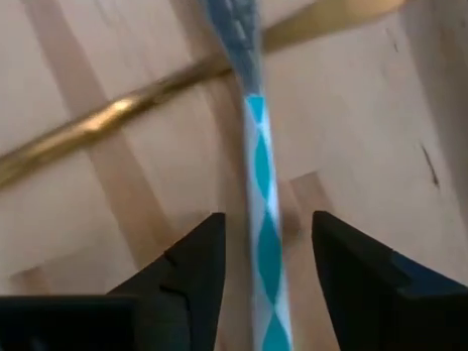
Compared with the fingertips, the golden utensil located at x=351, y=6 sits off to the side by 1.0 inches right.
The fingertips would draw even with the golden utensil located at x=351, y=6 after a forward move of 1.0 inches.
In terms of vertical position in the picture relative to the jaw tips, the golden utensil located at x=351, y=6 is further up.
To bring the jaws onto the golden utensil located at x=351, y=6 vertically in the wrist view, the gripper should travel 2.7 inches up.
